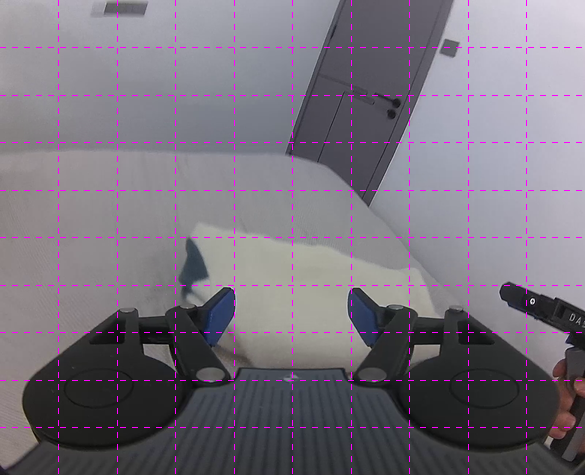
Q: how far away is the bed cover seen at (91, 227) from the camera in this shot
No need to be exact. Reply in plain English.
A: The estimated depth of the bed cover seen at (91, 227) from the camera is 424 mm.
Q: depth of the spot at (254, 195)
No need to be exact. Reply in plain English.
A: The distance from the camera to the spot at (254, 195) is 727 mm.
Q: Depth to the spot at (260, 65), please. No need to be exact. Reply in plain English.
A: Relative to the camera, the spot at (260, 65) sits at a depth of 1529 mm.
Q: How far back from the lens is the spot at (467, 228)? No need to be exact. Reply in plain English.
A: The depth of the spot at (467, 228) is 961 mm.
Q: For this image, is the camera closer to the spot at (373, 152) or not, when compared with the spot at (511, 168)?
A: no
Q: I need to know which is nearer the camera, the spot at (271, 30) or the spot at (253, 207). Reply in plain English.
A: Looking at the spot at (271, 30) and the spot at (253, 207), what sits nearer the lens is the spot at (253, 207).
